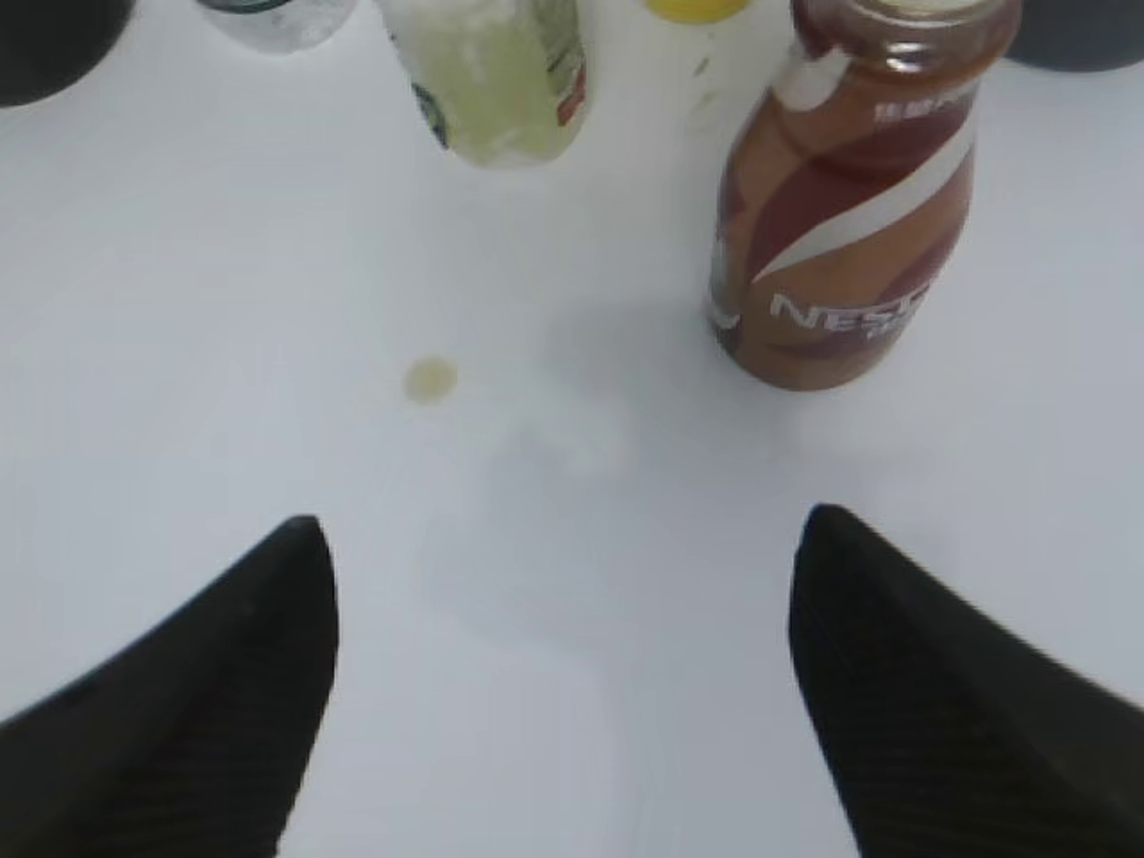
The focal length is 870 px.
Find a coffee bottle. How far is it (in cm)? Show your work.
Location: (857, 199)
Edges: (732, 148), (967, 212)
Size in pixels = √((967 - 732)² + (212 - 148)²) = 244 px
Real size ≈ 5.1 cm
Distance from the camera = focal length × real size / size in pixels = 870 × 5.1 / 244 = 18.2 cm
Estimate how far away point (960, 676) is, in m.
0.077
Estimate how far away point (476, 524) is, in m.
0.259
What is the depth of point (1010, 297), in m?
0.261
